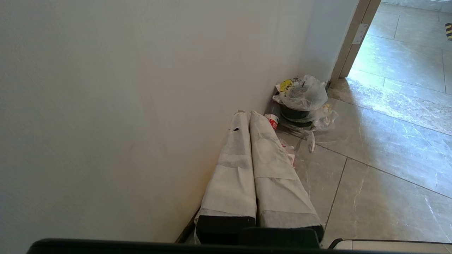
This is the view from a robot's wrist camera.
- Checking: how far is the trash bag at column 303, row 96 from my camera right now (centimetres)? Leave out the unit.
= 89.2
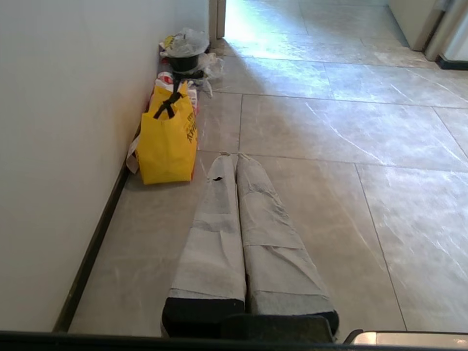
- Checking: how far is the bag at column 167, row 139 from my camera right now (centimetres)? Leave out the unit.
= 87.8
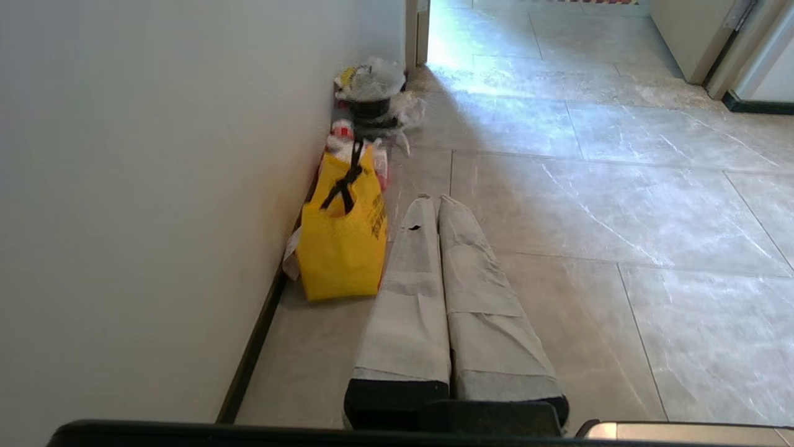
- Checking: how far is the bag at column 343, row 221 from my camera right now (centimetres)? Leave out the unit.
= 70.3
